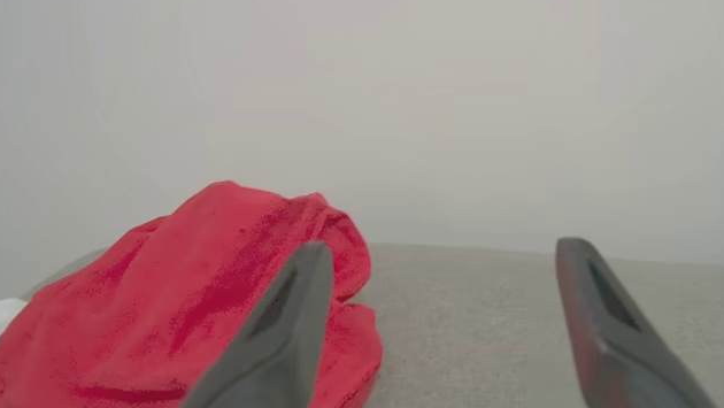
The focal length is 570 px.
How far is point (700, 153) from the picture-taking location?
635mm

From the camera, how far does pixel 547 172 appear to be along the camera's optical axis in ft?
2.211

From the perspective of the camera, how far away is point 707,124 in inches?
24.35

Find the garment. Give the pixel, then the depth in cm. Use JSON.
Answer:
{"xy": [143, 352], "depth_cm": 29.4}

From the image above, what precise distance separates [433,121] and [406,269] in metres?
0.256

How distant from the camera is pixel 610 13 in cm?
58.1

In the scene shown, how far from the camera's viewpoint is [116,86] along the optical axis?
2.332 feet

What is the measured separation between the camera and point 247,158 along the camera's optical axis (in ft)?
2.379

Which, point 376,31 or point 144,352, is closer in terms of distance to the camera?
point 144,352

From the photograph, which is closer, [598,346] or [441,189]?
[598,346]

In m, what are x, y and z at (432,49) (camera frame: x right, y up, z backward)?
(0.079, 0.175, -0.629)

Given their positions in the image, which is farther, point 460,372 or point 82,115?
point 82,115

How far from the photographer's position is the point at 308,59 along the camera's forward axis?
25.87 inches

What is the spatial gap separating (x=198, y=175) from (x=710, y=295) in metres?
0.588

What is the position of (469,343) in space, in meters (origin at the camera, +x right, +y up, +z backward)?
(0.070, -0.090, -0.370)

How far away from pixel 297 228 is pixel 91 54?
49.6cm

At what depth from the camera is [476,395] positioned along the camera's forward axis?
0.327 m

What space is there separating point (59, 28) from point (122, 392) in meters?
0.550
